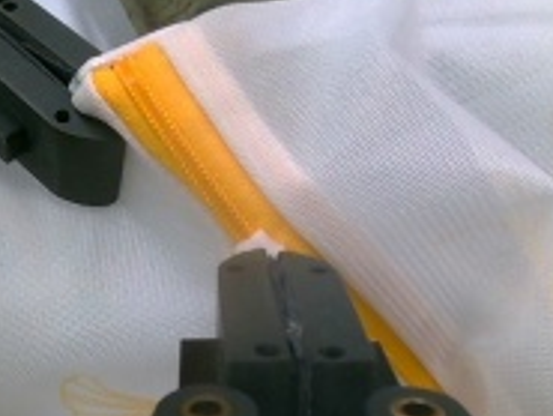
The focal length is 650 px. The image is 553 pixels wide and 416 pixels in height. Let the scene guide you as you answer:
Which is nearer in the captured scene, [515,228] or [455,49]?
[515,228]

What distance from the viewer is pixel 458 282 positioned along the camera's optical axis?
104 mm

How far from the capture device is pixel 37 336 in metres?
0.13

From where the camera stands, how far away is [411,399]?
73mm

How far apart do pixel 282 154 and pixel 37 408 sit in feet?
0.22

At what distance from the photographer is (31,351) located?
0.398 ft

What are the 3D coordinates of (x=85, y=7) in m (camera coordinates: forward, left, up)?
(0.374, 0.110, 0.114)

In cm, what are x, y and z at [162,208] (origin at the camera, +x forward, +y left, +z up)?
(12.4, 2.2, 0.0)

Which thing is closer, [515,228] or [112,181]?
[515,228]

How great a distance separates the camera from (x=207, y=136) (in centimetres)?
11.6

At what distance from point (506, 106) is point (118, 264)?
0.09m

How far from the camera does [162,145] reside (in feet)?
0.41

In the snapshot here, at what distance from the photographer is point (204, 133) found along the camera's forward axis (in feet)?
0.38

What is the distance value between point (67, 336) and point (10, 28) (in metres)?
0.06

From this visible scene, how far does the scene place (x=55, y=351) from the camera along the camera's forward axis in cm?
12.0

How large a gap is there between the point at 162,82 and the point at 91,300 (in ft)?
0.15

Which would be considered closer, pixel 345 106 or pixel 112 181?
pixel 345 106

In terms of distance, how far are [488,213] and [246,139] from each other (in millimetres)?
40

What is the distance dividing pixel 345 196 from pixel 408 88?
2.7cm

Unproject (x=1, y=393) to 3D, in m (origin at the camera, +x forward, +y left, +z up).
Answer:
(0.119, 0.053, -0.036)

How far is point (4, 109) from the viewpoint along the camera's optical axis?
125mm
